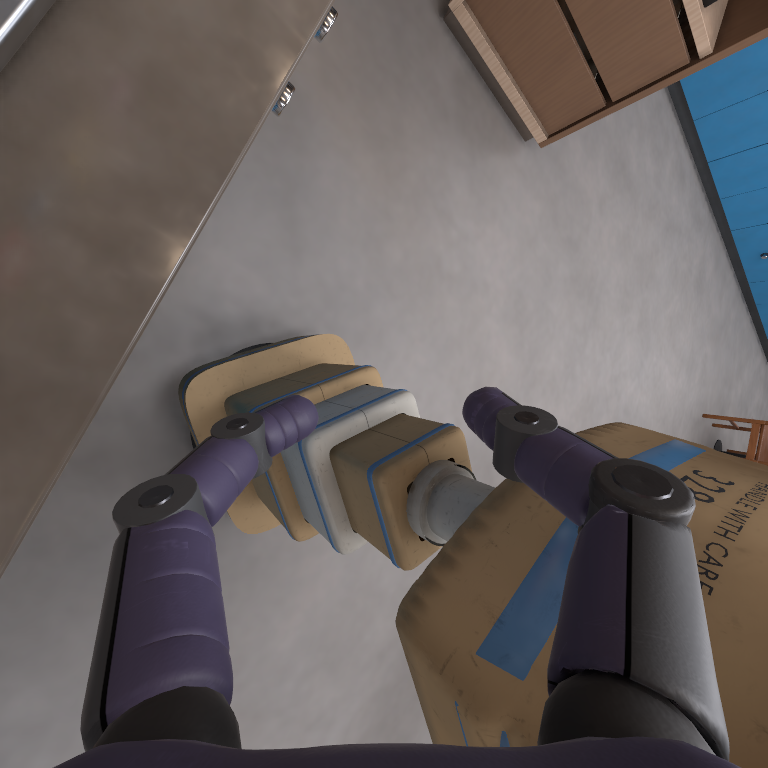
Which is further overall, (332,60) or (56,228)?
(332,60)

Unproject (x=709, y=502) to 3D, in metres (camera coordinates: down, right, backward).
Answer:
(0.100, 0.273, -0.309)

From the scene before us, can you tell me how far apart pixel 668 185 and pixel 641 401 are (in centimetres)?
172.5

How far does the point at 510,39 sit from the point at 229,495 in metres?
2.040

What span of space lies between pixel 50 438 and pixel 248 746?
1.597m

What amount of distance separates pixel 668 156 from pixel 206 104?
3789mm

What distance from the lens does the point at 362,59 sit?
1346 mm

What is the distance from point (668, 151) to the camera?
2.867 metres

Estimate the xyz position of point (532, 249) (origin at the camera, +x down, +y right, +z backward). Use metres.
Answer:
(-0.731, 0.807, -1.997)

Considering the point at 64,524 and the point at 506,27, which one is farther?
the point at 506,27

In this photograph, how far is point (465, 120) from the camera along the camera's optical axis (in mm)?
1652

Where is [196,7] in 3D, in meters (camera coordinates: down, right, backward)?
(-0.353, -0.176, -0.345)

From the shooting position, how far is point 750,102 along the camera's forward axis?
2595 mm

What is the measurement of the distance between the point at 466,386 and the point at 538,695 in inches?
62.72

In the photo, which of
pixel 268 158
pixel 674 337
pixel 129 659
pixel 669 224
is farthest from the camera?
pixel 674 337

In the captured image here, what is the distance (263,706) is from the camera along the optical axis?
51.98 inches

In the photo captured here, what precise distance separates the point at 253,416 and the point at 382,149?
5.229 feet

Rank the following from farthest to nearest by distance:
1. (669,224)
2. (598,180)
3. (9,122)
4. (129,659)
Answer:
(669,224) > (598,180) > (9,122) > (129,659)

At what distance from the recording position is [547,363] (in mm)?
2159

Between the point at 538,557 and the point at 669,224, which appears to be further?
the point at 669,224

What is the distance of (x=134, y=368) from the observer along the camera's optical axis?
1.027 meters

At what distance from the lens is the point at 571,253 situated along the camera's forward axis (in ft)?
7.261

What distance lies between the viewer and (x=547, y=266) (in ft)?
6.844
